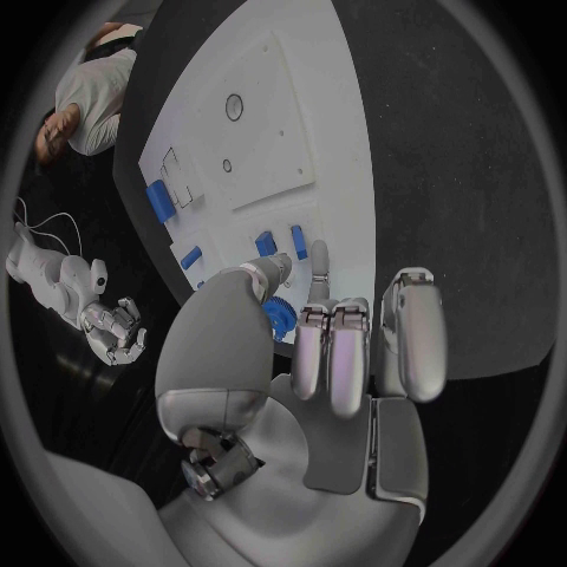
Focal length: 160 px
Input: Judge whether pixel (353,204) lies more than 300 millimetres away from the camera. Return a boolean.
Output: False
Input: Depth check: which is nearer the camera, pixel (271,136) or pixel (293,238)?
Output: Pixel (271,136).
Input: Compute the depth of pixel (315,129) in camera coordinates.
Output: Roughly 108 millimetres.
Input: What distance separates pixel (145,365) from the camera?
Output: Roughly 778 millimetres.
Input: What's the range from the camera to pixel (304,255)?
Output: Roughly 154 millimetres.
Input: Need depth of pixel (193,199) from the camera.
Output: Roughly 180 millimetres.
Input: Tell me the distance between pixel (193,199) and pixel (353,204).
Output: Roughly 191 millimetres.
